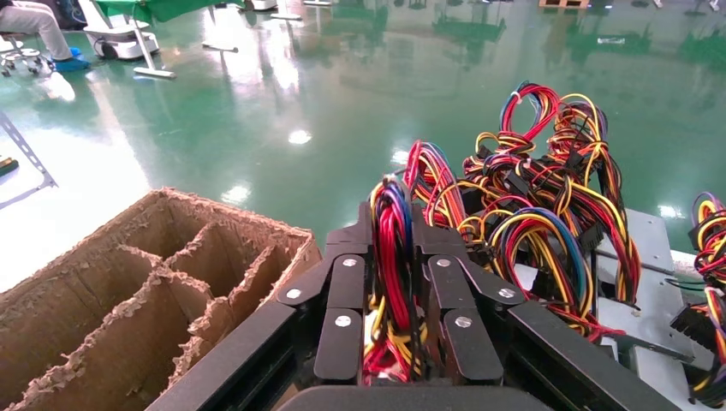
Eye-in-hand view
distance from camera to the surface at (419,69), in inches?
Depth: 138.3 in.
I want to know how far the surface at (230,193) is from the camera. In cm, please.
Roughly 221.0 cm.
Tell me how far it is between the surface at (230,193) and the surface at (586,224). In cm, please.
Just about 213.6 cm.
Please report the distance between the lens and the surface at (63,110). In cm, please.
Its depth is about 316.3 cm.
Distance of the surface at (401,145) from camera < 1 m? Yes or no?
No
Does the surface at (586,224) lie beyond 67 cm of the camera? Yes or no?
No
